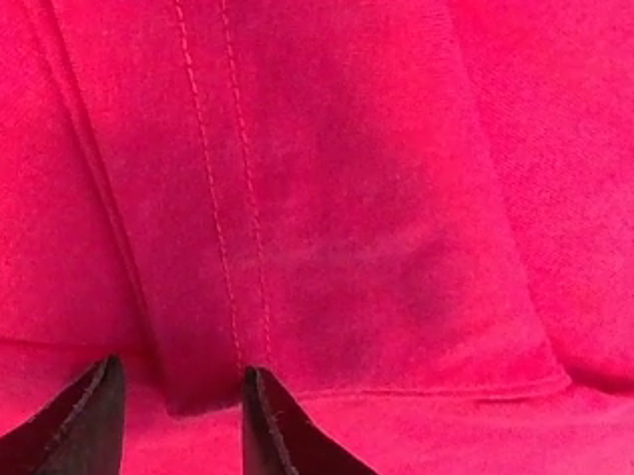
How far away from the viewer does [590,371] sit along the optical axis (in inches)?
8.15

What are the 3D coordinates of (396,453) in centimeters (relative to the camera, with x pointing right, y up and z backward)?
(1.9, -5.4, -19.5)

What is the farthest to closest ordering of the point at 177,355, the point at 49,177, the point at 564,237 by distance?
the point at 564,237, the point at 177,355, the point at 49,177

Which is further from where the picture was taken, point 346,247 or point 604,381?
point 604,381

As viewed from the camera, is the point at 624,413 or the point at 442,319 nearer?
the point at 442,319

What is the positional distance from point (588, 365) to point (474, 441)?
0.034 meters

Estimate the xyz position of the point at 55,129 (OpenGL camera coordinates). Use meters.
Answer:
(-0.041, 0.017, -0.121)

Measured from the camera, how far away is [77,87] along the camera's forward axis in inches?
4.68

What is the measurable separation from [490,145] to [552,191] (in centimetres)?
2.2

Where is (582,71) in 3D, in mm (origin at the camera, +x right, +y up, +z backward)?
(48, 30, -154)

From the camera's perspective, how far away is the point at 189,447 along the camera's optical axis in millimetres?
167

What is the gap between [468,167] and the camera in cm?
15.4

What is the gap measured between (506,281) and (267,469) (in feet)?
0.304

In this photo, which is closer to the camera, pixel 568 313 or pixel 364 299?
pixel 364 299

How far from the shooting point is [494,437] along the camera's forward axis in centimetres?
20.5

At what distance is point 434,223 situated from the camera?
0.156 m

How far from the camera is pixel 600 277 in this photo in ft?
0.617

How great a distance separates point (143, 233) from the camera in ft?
0.443

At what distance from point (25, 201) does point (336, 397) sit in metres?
0.081

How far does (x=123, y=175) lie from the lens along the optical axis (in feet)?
0.420

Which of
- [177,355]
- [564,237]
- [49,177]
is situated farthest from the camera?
[564,237]

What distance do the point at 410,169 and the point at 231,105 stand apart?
3.6 centimetres

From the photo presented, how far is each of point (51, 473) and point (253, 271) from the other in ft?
0.227
